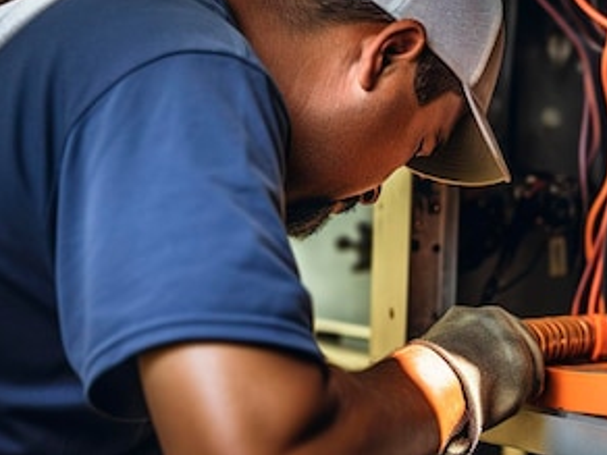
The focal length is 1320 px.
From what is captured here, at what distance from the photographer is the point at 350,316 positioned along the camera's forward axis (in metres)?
1.99

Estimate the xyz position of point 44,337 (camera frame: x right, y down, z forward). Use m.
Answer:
(-0.23, 0.10, 1.19)

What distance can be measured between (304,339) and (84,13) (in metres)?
0.37

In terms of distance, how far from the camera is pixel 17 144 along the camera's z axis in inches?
44.7

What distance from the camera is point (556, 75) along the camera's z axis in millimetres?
1931

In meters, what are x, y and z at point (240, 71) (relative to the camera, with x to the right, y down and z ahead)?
(-0.05, -0.13, 1.09)

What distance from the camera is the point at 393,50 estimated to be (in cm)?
131

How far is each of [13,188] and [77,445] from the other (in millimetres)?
273

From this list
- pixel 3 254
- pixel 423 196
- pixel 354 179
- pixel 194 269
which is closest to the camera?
pixel 194 269

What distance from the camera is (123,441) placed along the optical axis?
1.30 meters

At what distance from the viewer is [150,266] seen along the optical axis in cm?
98

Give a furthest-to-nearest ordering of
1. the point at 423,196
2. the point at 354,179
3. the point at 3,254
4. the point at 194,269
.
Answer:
the point at 423,196
the point at 354,179
the point at 3,254
the point at 194,269

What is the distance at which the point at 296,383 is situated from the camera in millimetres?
1002

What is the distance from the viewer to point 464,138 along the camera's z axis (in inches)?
57.8

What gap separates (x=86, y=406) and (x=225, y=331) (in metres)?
0.30

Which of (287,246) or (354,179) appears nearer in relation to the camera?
(287,246)

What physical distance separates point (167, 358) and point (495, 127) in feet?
3.24

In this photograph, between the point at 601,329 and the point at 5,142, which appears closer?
the point at 5,142

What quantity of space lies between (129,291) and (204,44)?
0.23m

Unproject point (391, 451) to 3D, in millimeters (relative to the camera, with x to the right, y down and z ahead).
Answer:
(75, 191, 1121)

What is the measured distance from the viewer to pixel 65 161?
3.55 ft

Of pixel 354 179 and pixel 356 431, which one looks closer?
pixel 356 431

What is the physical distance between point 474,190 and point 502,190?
0.16 ft
